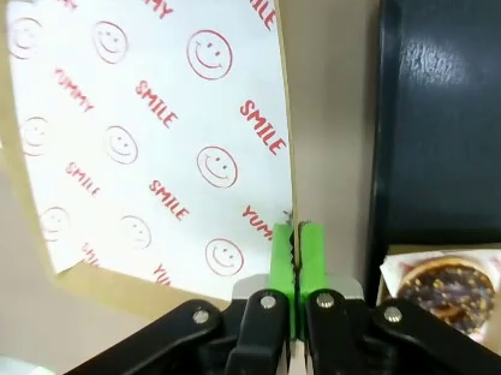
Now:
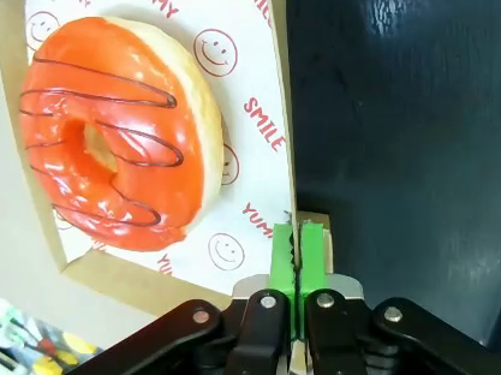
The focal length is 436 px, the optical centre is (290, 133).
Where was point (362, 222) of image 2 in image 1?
out of view
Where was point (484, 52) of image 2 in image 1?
out of view
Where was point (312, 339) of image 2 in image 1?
on the gripper
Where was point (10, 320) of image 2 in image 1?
out of view
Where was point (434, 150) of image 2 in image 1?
out of view
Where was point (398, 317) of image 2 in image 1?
on the gripper
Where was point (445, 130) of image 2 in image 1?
out of view
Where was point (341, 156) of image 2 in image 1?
out of view
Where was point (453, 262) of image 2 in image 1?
out of view
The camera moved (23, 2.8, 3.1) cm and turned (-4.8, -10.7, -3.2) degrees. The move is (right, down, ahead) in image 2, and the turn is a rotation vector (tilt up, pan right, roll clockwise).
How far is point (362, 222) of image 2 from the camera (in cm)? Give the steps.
In image 1: out of view, so can't triangulate
Estimated depth ≈ 28.4 cm
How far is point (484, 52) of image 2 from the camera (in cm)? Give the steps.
In image 1: out of view, so can't triangulate
Estimated depth ≈ 22.3 cm
